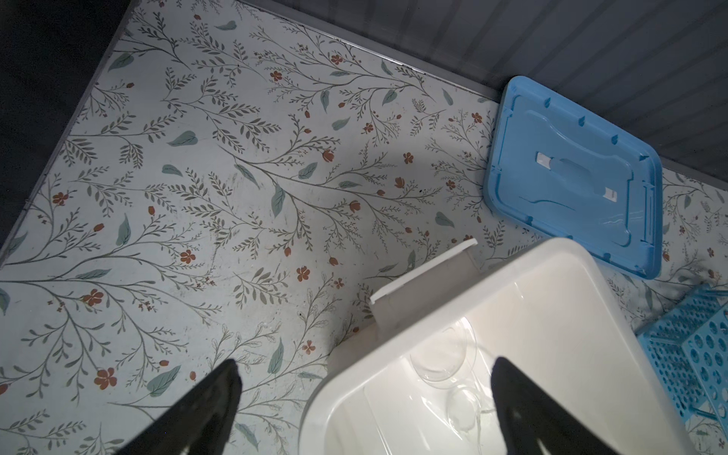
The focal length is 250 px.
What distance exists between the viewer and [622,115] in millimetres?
465

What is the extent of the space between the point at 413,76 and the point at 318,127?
18.0 centimetres

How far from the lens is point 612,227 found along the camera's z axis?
43.0 centimetres

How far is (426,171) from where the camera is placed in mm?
379

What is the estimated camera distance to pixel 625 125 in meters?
0.482

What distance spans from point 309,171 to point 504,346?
0.317 meters

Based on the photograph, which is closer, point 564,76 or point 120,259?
point 120,259

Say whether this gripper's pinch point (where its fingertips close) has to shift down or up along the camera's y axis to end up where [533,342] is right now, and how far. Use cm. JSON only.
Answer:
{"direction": "down", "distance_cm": 5.6}

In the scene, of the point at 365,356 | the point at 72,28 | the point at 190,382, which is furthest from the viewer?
the point at 72,28

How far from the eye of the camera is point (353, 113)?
0.371 metres

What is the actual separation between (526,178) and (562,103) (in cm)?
16.8

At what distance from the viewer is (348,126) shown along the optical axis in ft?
1.196

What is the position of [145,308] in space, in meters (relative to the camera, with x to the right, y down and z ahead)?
(-0.231, 0.079, 0.270)

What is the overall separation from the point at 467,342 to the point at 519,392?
292 mm

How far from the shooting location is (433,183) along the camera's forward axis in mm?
378

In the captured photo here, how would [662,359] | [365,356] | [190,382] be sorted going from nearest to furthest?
[365,356], [190,382], [662,359]

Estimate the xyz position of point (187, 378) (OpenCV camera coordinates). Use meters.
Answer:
(-0.185, 0.147, 0.266)

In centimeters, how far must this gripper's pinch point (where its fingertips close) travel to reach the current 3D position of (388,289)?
8.4

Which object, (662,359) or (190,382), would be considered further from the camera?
(662,359)

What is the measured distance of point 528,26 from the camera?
0.364m

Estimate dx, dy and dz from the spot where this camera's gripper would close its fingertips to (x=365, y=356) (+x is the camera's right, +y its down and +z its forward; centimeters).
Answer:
(0.1, 1.8, 5.3)

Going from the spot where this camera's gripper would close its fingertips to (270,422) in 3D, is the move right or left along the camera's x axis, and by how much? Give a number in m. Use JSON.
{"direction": "left", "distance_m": 0.100}

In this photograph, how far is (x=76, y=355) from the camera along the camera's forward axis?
25.0cm

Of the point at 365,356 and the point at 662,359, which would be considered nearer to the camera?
the point at 365,356

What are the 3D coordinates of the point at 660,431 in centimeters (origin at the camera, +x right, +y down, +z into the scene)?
(21.4, 13.7, 18.4)

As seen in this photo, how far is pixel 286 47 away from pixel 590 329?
1.509 ft

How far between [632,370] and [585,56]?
1.370 ft
